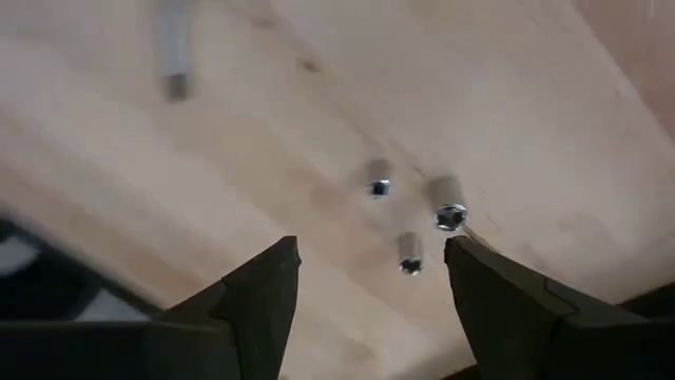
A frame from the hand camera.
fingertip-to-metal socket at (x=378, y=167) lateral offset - Right: 0.7 cm
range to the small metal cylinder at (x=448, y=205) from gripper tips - 7.1 cm
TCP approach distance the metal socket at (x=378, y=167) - 7.8 cm
